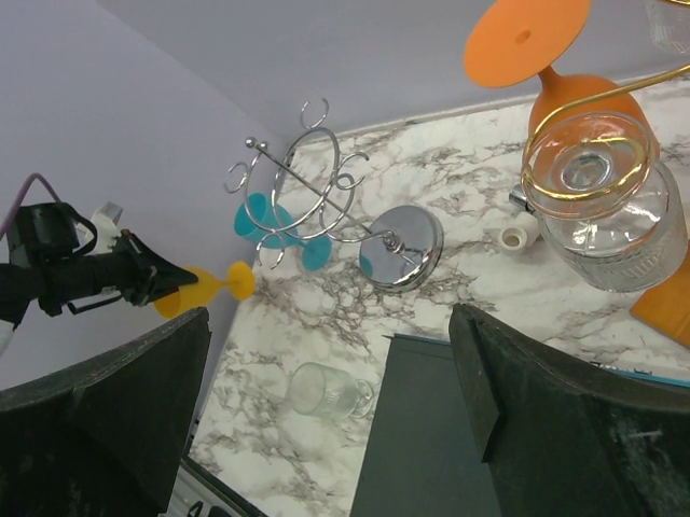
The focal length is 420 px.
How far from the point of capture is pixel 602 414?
0.064 m

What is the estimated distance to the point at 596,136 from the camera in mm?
197

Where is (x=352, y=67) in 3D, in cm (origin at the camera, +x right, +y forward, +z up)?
(0.6, 71.3, 32.9)

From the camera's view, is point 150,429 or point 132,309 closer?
point 150,429

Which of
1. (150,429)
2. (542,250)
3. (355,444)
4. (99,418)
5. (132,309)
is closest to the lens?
(99,418)

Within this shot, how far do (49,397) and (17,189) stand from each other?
760 mm

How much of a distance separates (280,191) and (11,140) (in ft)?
1.608

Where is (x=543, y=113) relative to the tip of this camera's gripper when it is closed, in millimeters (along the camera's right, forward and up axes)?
(145, 149, 125)

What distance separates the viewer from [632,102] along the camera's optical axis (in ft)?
0.968

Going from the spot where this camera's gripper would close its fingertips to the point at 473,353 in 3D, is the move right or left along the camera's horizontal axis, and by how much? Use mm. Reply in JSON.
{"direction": "right", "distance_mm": 44}

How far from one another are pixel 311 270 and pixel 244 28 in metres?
0.432

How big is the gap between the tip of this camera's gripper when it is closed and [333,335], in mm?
569

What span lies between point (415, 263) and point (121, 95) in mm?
608

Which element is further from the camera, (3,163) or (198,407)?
(198,407)

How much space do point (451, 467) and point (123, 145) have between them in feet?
2.455

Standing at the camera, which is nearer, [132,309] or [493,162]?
[493,162]

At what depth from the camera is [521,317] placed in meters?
0.527

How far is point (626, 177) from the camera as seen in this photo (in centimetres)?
18.7

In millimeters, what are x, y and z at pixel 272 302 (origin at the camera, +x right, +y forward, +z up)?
(-151, 841, -81)

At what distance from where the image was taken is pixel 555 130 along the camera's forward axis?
21.0cm

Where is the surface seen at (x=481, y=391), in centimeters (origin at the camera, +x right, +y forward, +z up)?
(3.8, 12.1, -3.7)

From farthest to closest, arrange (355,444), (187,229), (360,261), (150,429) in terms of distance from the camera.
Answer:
(187,229) > (360,261) > (355,444) > (150,429)

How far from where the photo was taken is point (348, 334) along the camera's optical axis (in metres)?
0.689

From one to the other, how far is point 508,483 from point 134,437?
0.090 m

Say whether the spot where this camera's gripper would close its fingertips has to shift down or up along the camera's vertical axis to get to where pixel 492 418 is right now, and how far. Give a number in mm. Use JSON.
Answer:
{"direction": "down", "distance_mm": 23}

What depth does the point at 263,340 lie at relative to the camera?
0.815 meters

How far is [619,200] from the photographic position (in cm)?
19.1
